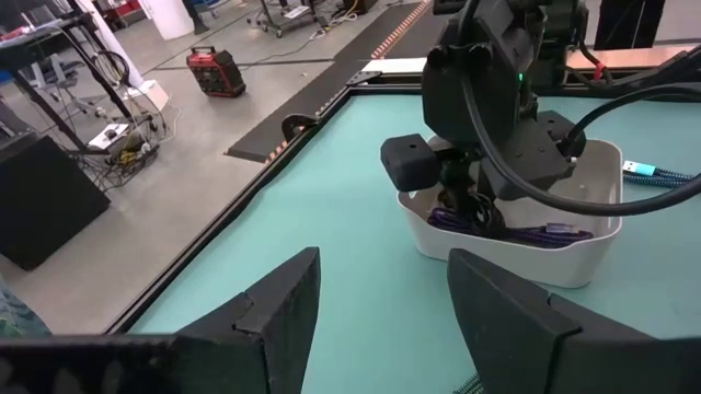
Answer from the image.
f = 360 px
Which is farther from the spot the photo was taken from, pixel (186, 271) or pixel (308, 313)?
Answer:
pixel (186, 271)
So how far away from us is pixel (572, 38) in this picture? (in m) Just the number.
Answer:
0.54
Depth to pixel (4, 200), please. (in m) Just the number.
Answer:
2.07
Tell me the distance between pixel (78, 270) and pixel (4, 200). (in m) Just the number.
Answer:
0.58
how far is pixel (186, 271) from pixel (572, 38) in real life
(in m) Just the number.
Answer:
0.68
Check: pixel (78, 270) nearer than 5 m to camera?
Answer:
yes
